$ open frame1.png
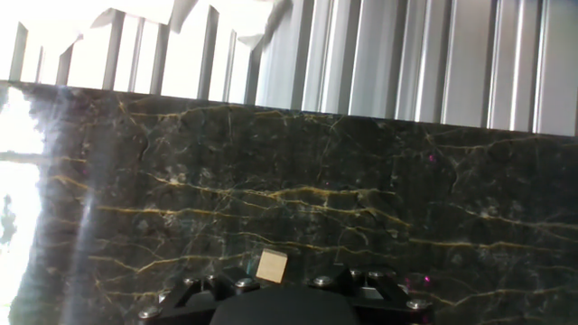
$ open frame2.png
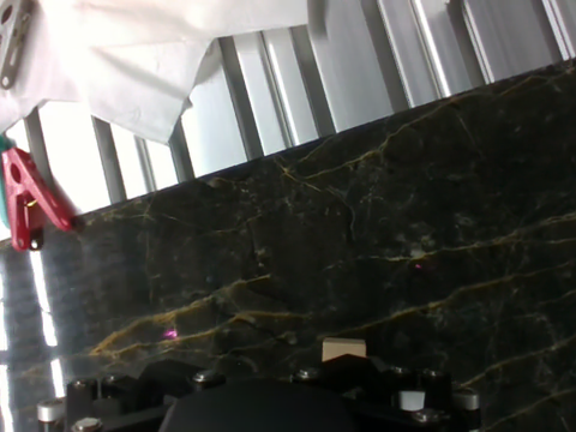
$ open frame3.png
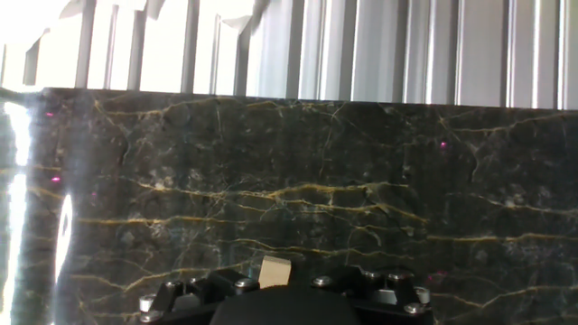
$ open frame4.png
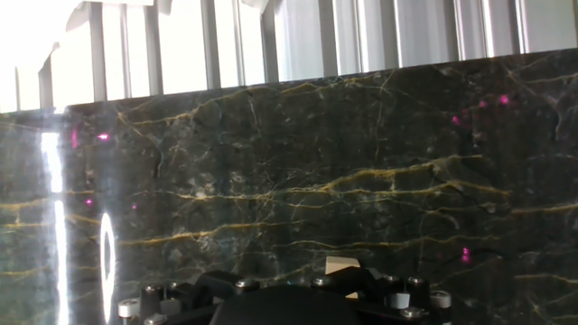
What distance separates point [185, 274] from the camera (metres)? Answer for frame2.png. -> 0.284m
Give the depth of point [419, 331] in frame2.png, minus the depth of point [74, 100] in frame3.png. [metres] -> -0.044m
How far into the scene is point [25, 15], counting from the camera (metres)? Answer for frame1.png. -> 0.346m
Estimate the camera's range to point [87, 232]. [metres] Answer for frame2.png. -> 0.294m
